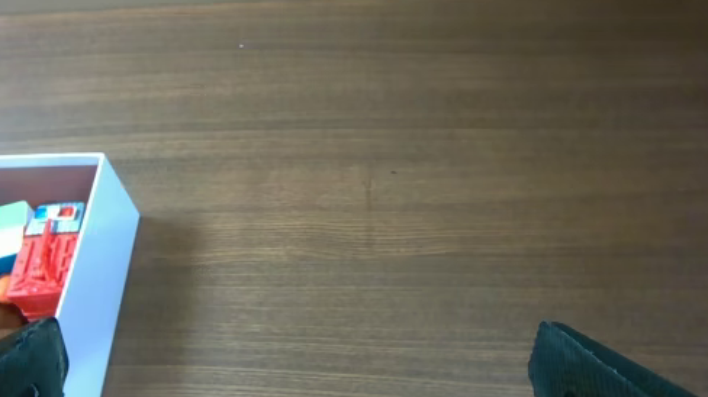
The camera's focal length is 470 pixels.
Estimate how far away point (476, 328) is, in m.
0.363
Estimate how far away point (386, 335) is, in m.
0.361
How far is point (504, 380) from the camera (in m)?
0.339
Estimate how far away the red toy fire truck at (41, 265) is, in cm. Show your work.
Actual size: about 8.4 cm
Edge pixels: (26, 315), (61, 203)
Apparent size = sqrt((61 - 26)^2 + (315 - 203)^2) = 117 px
Distance = focal length * actual size / apparent size = 470 * 8.4 / 117 = 33.7 cm
